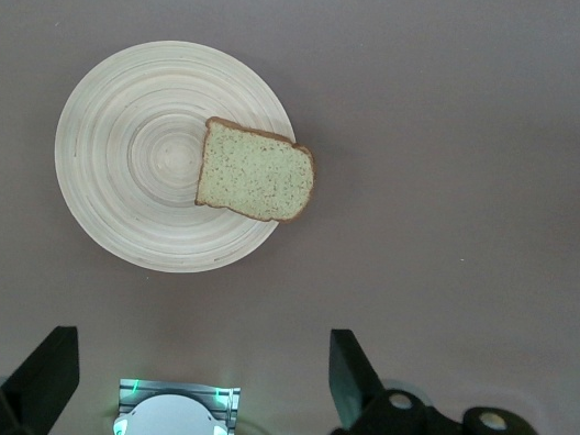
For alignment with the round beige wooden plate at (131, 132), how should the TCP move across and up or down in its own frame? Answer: 12.0cm left / 8.5cm up.
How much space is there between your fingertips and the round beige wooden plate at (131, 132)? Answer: Around 41.3cm.
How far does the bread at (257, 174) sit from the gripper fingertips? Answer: Around 36.5cm.
